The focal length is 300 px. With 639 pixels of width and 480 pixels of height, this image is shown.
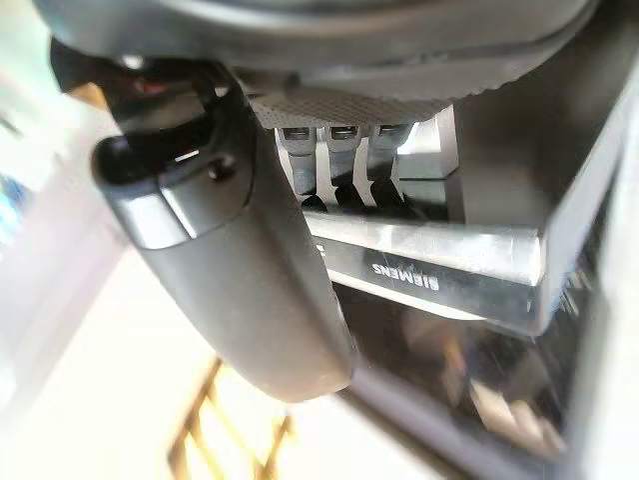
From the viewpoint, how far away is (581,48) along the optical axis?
0.504 ft

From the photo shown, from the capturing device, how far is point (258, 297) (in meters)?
0.070

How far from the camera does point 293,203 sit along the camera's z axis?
75mm

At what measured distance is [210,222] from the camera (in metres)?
0.060

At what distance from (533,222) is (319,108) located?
0.328 ft

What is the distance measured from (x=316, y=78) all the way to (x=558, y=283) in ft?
0.377

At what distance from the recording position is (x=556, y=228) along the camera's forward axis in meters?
0.113

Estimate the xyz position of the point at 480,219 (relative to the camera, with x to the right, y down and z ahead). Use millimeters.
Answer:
(71, -13, 133)

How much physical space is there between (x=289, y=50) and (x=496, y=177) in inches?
4.69

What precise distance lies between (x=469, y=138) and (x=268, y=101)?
0.109 m

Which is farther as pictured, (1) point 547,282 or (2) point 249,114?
(1) point 547,282

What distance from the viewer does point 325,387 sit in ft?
0.345

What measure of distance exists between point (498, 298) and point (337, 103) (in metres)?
0.093

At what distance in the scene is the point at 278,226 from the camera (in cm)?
6.8

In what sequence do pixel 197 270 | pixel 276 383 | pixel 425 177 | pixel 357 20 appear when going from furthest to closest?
1. pixel 425 177
2. pixel 276 383
3. pixel 197 270
4. pixel 357 20

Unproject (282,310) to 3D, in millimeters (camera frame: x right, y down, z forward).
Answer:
(-9, 15, 73)

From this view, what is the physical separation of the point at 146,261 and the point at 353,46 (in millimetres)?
63

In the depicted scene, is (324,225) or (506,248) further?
(324,225)

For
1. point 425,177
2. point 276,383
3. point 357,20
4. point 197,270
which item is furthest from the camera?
point 425,177

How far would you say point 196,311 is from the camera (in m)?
0.078

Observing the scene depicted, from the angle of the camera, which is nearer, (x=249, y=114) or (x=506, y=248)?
(x=249, y=114)

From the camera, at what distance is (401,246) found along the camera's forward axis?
13.8 centimetres

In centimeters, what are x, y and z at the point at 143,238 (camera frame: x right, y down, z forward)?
(-3.8, -0.3, 6.5)
